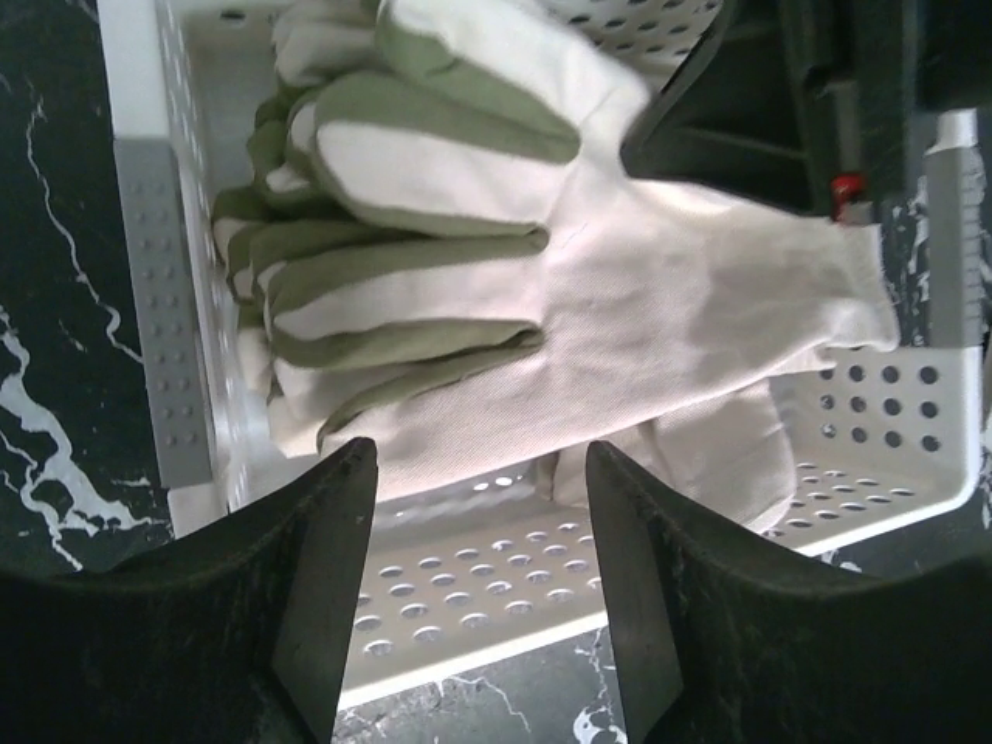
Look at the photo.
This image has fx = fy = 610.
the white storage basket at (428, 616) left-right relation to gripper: left
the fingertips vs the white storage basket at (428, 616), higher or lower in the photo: higher
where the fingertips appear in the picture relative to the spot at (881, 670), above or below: above
